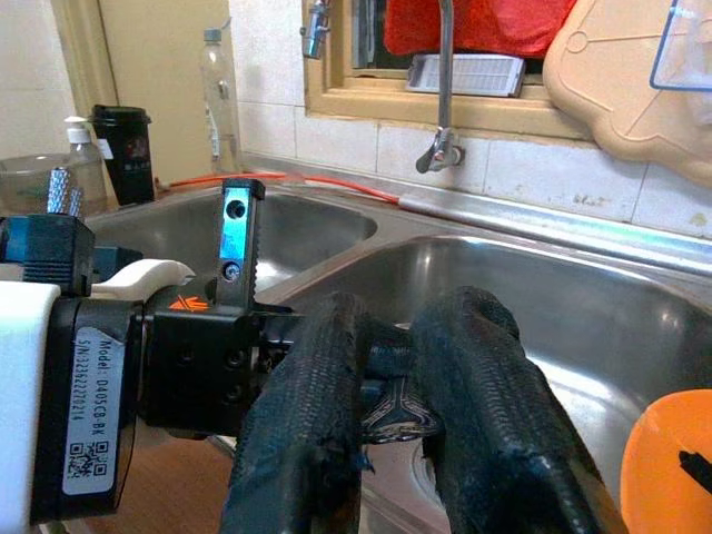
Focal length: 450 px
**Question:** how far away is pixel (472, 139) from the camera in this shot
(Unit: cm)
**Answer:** 62.8 cm.

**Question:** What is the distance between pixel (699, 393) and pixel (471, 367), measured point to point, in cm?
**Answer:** 26.4 cm.

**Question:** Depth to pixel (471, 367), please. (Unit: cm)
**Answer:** 6.9 cm.

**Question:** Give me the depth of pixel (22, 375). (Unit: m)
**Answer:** 0.090 m.

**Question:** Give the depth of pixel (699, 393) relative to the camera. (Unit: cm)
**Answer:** 25.5 cm.

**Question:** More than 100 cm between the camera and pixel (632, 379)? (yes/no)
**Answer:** No.

